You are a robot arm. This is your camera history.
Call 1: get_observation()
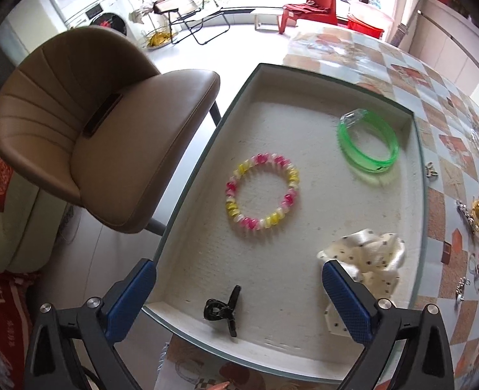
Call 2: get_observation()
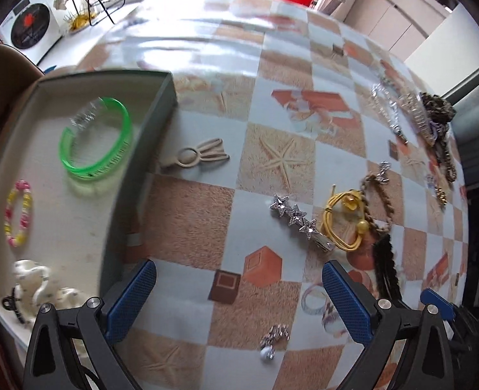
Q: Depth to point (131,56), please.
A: Roughly 17.6 cm.
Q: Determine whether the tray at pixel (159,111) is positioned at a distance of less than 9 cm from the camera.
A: no
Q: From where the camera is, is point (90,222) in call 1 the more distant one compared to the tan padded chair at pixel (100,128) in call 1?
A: yes
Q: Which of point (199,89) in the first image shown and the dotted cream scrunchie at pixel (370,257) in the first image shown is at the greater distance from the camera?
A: That would be point (199,89) in the first image shown.
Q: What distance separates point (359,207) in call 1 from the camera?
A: Somewhere near 16.0 cm.
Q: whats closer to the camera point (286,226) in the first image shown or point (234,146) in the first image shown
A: It looks like point (286,226) in the first image shown is nearer.
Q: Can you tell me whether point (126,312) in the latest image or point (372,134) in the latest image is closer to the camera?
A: Point (126,312) in the latest image is in front.
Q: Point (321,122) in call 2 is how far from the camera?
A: Approximately 18.1 cm.
